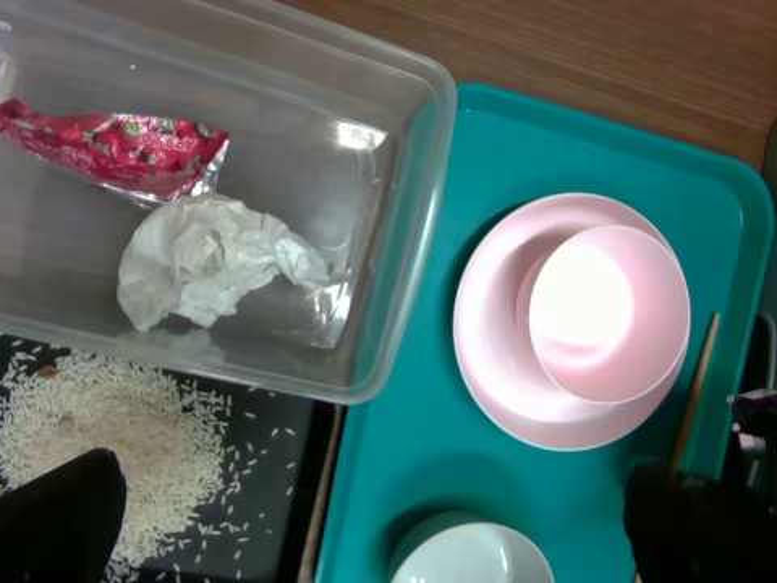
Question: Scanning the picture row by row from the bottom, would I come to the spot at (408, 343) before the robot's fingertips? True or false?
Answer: false

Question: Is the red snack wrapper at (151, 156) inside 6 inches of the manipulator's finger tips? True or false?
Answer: false

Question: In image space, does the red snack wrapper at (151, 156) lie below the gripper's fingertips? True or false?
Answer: false

